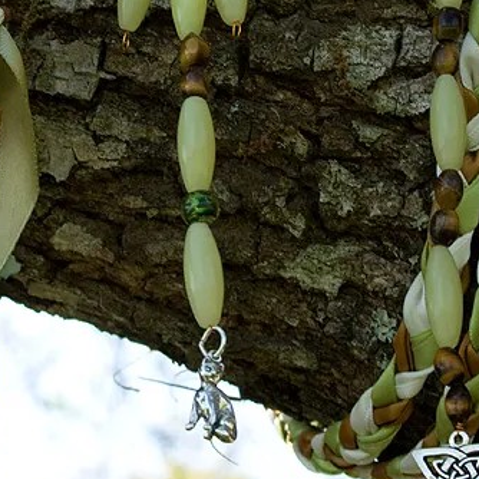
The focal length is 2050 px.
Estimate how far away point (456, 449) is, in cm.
42.0
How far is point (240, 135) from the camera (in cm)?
43.4
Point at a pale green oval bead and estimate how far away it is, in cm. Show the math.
Position in the image: (443, 297)
Edges: (439, 247), (452, 349)
Size in pixels = sqrt((452 - 439)^2 + (349 - 247)^2) = 103 px
Actual size ≈ 2.1 cm
Distance = focal length * actual size / size in pixels = 2050 * 2.1 / 103 = 41.8 cm
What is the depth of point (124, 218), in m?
0.438
